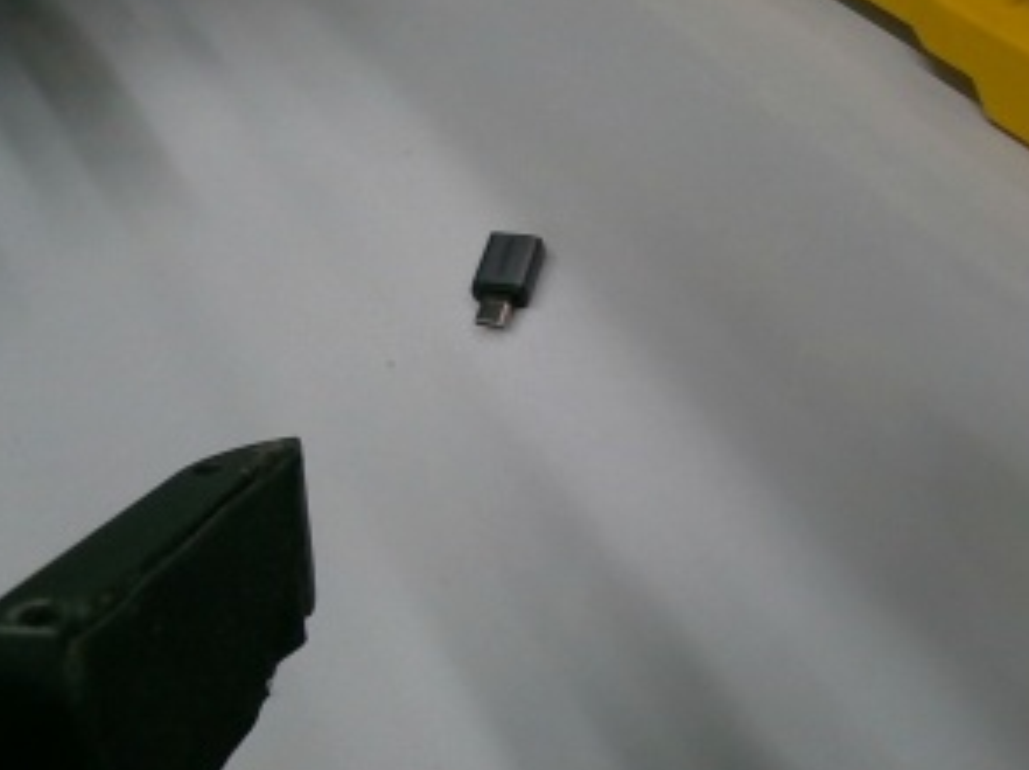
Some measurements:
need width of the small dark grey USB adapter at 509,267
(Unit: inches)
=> 0.6 inches
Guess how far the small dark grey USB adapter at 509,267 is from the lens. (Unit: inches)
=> 7.5 inches
